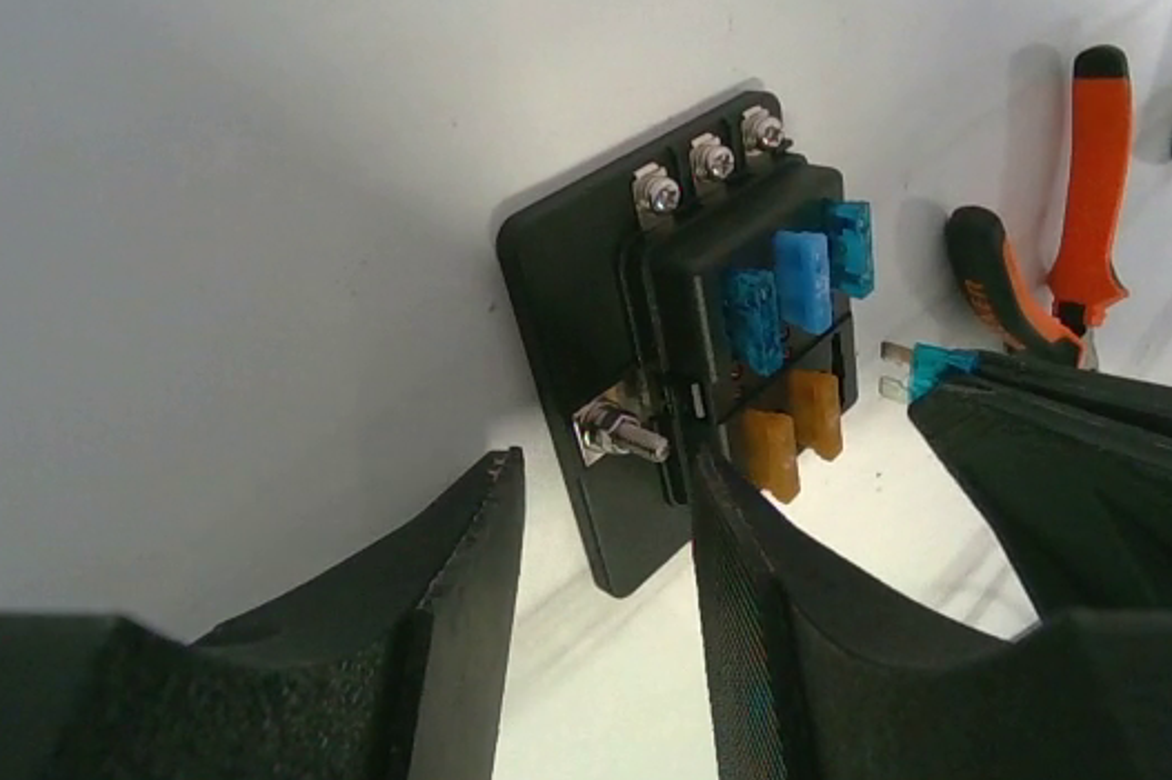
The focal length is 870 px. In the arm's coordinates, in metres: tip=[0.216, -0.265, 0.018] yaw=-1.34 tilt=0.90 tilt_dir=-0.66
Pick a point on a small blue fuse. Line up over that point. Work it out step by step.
Small blue fuse: at (801, 252)
Where the gripper would land: (543, 445)
Offset right in the picture ≈ 0.042 m
Offset up in the picture ≈ 0.032 m
Picture right, in the arm's axes = (cos(yaw), sin(yaw)) = (cos(-1.34), sin(-1.34)) = (0.229, -0.973)
Picture up, in the arm's axes = (-sin(yaw), cos(yaw)) = (0.973, 0.229)
Move = offset right × picture right + offset up × picture up = 0.042 × (0.229, -0.973) + 0.032 × (0.973, 0.229) = (0.041, -0.034) m
Target = tip + move = (0.216, -0.265) + (0.041, -0.034) = (0.257, -0.299) m
Length of the move = √(0.041² + (-0.034)²) = 0.053 m
Already lined up (within 0.02 m)? 0.053 ≥ 0.02, so no
